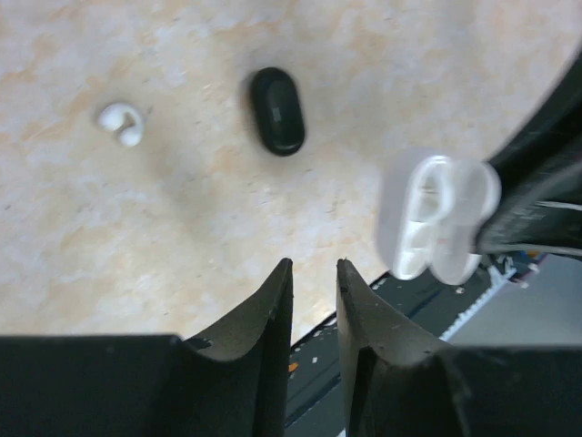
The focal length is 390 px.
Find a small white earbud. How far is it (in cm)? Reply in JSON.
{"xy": [120, 116], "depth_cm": 25.6}
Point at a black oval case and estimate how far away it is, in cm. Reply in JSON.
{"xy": [273, 86], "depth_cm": 28.7}
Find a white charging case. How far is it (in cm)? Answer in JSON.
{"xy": [438, 202], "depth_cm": 17.5}
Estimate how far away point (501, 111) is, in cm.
46.4
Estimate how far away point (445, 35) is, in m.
0.398
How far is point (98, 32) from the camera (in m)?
0.245
